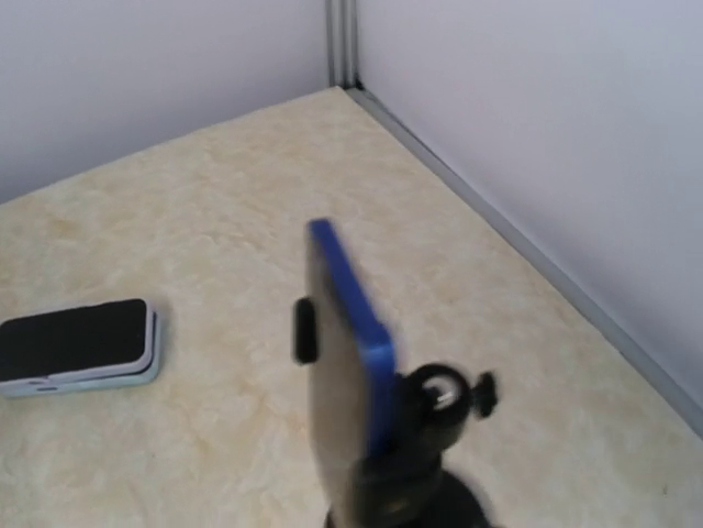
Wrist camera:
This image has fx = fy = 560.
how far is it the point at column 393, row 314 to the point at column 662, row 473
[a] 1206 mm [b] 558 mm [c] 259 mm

[c] 259 mm

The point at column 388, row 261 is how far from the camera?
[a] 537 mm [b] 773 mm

[a] 537 mm

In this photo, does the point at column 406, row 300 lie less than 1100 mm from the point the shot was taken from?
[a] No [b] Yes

[b] Yes

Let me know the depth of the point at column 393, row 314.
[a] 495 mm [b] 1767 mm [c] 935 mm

[a] 495 mm

